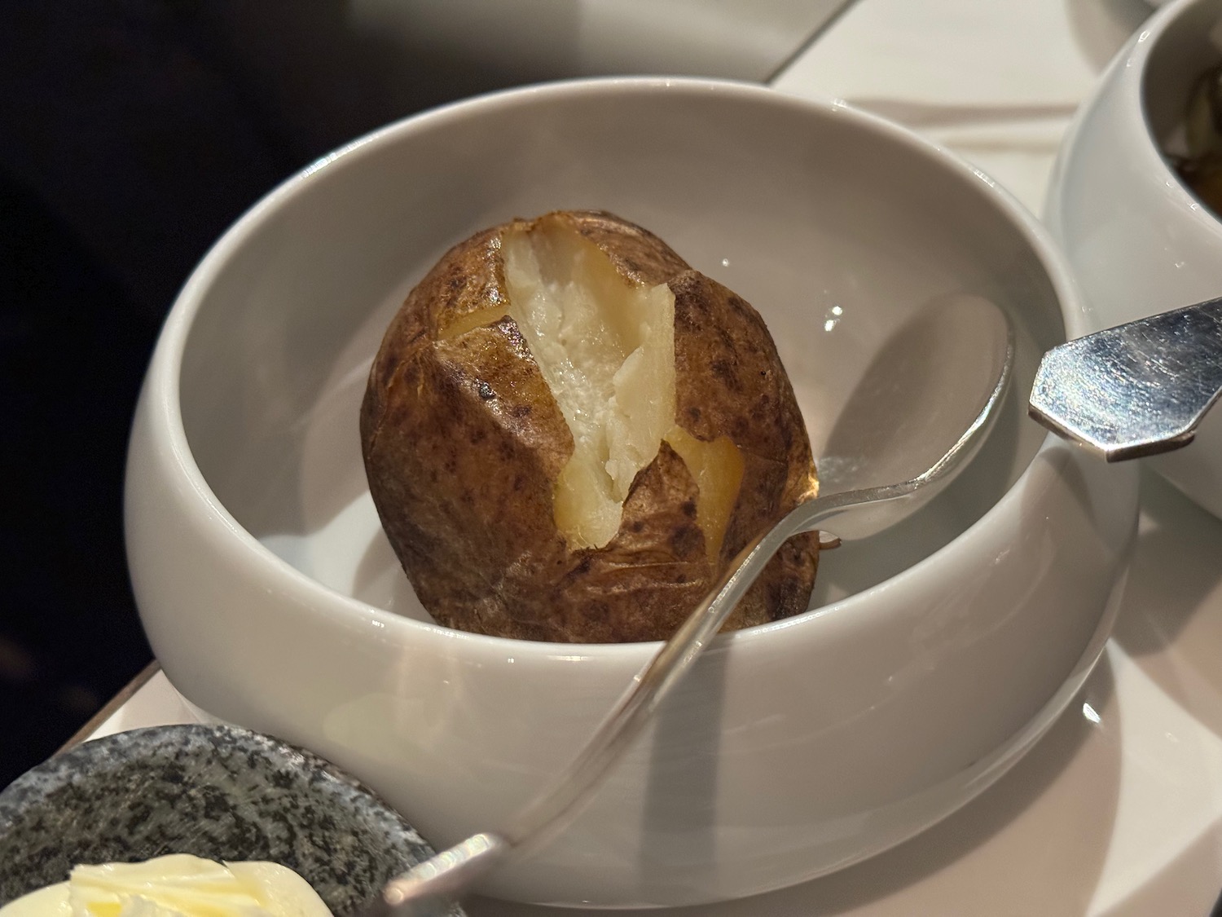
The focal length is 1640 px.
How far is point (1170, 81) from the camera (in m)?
0.38
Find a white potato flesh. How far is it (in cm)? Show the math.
Pixel: (594, 367)
Edges: (564, 227), (613, 535)
Size in pixels = sqrt((613 - 564)^2 + (535 - 227)^2) = 312 px
Real size: about 6.0 cm
Depth = focal length * real size / size in pixels = 1640 * 6.0 / 312 = 31.5 cm
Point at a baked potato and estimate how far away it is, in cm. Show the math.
Pixel: (581, 435)
Edges: (390, 325), (811, 571)
Size in pixels = sqrt((811 - 390)^2 + (571 - 325)^2) = 488 px
Real size: about 9.1 cm
Depth = focal length * real size / size in pixels = 1640 * 9.1 / 488 = 30.6 cm
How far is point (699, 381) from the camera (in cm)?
30.4
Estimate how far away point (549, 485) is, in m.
0.30
